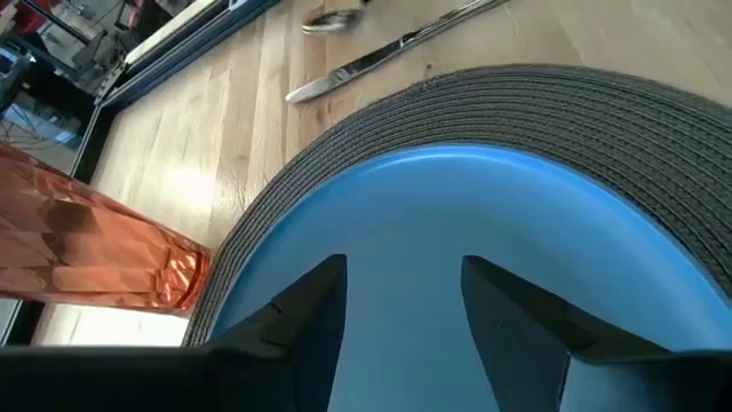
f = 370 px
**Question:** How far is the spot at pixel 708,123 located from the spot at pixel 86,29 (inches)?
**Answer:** roughly 205.3 in

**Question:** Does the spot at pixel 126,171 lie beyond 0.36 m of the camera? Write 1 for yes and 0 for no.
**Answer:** 1

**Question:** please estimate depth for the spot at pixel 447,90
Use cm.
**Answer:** roughly 24.9 cm

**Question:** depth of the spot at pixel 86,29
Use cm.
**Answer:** roughly 388.2 cm

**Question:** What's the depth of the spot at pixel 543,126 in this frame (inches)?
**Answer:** roughly 7.9 in

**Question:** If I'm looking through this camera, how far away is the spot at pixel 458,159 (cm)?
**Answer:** roughly 20.9 cm

